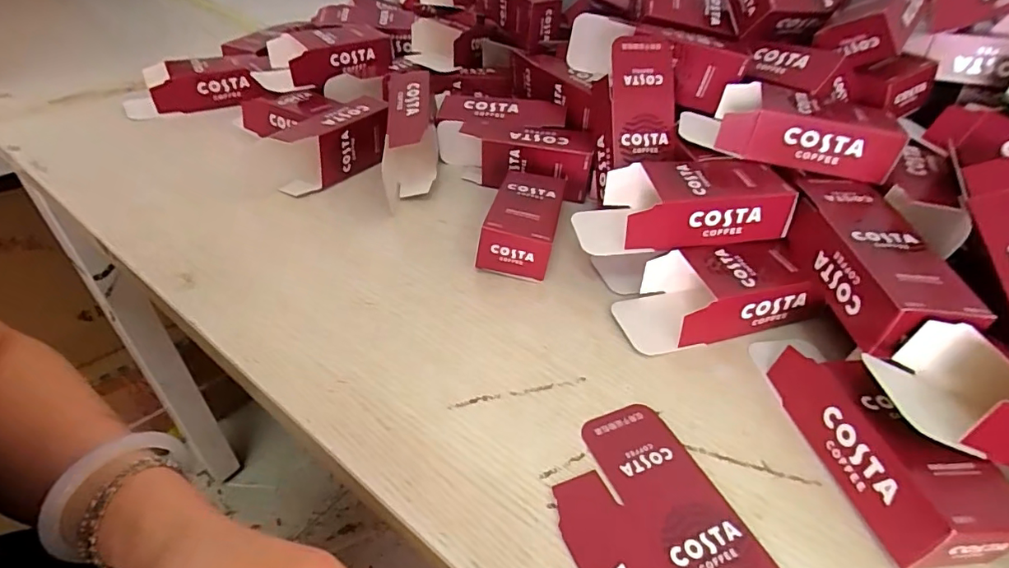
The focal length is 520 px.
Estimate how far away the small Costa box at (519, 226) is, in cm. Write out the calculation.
Edges: (531, 173), (508, 275)
True size ≈ 9.1 cm
Size in pixels = √((531 − 508)² + (275 − 173)²) = 105 px
Depth = focal length × true size ÷ size in pixels = 520 × 9.1 ÷ 105 = 45.1 cm
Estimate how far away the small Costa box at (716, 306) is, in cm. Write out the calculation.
Edges: (611, 314), (805, 271)
True size ≈ 15.0 cm
Size in pixels = √((805 − 611)² + (314 − 271)²) = 199 px
Depth = focal length × true size ÷ size in pixels = 520 × 15.0 ÷ 199 = 39.2 cm
